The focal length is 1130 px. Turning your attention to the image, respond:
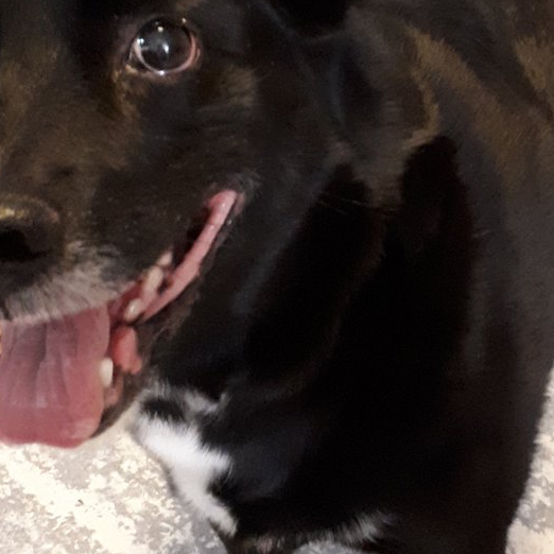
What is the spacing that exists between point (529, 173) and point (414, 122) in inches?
8.0

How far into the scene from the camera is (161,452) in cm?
102

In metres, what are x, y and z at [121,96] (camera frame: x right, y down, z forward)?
(-0.12, -0.14, 0.85)

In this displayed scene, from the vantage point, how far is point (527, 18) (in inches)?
50.9

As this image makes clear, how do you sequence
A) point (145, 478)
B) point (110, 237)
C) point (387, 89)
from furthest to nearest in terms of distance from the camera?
point (145, 478)
point (387, 89)
point (110, 237)

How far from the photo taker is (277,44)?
0.91 m

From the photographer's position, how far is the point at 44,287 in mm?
774

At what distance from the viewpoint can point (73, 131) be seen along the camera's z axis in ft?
2.69

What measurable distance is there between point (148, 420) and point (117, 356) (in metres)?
0.15

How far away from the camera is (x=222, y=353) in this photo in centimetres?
93

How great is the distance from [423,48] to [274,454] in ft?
1.37

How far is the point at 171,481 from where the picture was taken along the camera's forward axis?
3.51 feet

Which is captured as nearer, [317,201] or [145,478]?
[317,201]

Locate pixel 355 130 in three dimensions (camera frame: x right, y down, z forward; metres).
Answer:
(0.06, -0.12, 0.92)

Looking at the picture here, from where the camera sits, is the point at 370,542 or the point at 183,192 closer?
the point at 183,192

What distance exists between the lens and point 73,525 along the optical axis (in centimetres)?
144

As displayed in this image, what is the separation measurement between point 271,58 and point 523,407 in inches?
15.3

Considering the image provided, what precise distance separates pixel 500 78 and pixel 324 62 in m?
0.32

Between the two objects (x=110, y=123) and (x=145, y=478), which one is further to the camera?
(x=145, y=478)

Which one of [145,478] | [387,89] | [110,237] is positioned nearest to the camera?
[110,237]

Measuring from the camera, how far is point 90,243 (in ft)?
2.57

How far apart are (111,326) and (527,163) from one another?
1.55ft

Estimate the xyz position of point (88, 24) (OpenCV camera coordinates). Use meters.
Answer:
(-0.14, -0.19, 0.85)
